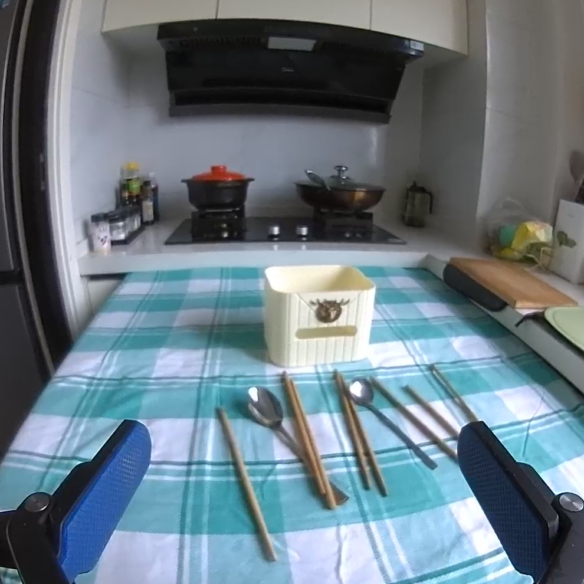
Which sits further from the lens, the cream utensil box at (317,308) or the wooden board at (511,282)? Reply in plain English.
Between the cream utensil box at (317,308) and the wooden board at (511,282), the one that lies farther from the camera is the wooden board.
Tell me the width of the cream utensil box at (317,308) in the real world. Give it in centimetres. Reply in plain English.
The true width of the cream utensil box at (317,308) is 16.7 cm.
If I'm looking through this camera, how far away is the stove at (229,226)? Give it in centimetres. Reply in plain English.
From the viewpoint of this photo, the stove at (229,226) is 116.8 cm away.
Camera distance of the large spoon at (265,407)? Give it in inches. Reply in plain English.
Along the camera's viewing axis, the large spoon at (265,407) is 17.9 in out.
